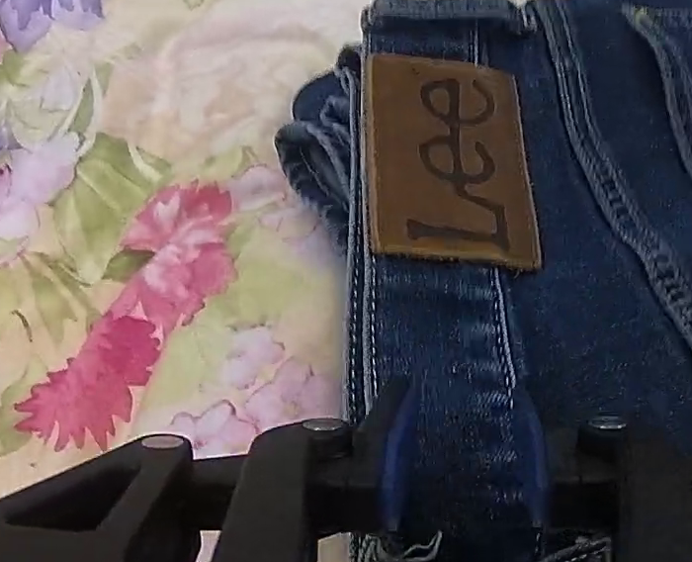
### How far away from the viewer does the floral bedspread located at (x=15, y=149) sit? Use cm. No need to be exact. Answer missing if you can't see it.
31

